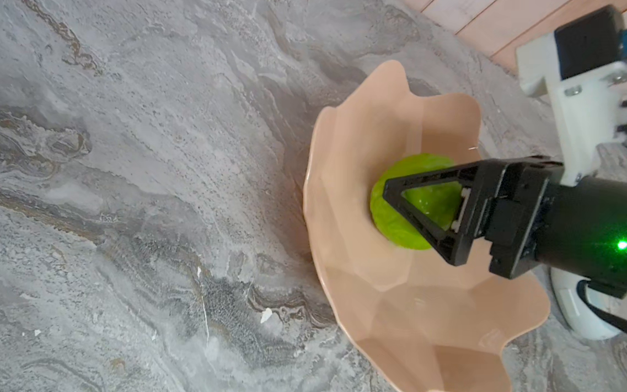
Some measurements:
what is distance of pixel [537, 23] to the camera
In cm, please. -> 59.1 cm
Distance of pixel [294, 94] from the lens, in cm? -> 36.0 cm
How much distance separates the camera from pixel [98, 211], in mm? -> 225 mm
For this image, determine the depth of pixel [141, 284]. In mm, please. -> 228 mm
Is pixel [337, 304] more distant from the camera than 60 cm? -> no
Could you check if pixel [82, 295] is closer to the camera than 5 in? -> no
